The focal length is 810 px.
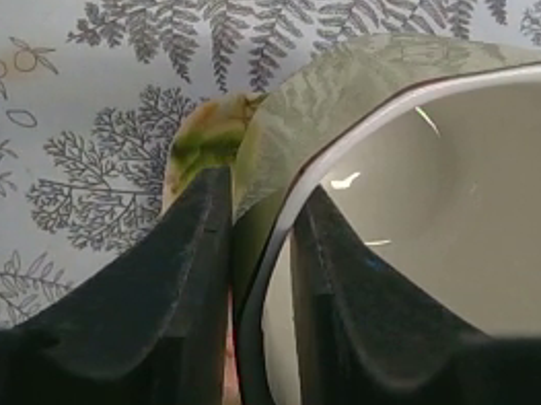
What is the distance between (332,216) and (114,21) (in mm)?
155

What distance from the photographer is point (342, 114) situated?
0.128 metres

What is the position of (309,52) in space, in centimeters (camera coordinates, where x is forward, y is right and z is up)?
(27.1, 1.3, 5.1)

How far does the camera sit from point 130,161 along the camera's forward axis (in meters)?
0.258

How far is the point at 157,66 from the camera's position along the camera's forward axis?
0.256 meters

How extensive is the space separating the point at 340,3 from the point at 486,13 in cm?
5.8

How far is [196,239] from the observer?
0.107 metres

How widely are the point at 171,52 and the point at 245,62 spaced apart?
0.025m

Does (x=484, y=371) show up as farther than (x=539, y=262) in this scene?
No

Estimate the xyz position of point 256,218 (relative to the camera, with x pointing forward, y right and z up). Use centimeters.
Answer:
(12.6, -0.2, -0.2)

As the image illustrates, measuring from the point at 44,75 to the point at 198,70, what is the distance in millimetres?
49

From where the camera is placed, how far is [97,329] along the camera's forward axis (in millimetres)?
79

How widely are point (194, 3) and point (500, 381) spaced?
23.6 centimetres

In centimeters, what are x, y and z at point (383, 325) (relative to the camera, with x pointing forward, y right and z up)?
(8.2, 1.1, -1.2)

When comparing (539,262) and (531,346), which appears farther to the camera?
(539,262)

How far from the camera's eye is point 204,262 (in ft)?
0.331

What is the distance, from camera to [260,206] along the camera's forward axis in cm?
12.7

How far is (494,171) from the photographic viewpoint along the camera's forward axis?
0.584 ft

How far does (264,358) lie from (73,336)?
55 millimetres

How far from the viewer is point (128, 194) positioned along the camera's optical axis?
0.851 feet
